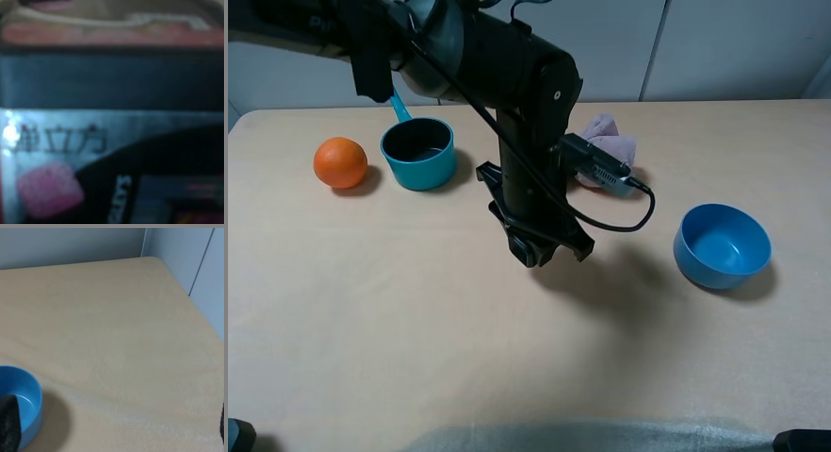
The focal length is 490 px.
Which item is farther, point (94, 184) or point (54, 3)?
point (54, 3)

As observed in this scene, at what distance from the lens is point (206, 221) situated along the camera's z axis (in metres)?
0.076

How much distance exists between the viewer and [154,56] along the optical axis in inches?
2.59

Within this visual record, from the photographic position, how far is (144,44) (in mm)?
69

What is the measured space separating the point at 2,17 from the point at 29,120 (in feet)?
0.077

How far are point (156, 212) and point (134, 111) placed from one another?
17 millimetres

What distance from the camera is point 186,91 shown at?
0.068 metres

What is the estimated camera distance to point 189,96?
0.223ft

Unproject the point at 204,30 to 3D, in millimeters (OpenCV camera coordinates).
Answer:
(14, -12, 77)

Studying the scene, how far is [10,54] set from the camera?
0.064 m

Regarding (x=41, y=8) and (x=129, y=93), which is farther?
(x=41, y=8)

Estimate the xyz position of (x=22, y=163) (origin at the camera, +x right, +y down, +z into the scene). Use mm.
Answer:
(-13, 7, 70)

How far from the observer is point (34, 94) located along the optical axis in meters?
0.066

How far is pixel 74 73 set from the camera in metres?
0.066

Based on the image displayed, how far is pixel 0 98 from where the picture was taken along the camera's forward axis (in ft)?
0.217

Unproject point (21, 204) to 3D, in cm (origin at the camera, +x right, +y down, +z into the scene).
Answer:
(-1.3, 1.4, 7.2)

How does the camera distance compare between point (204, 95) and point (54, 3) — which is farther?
point (54, 3)
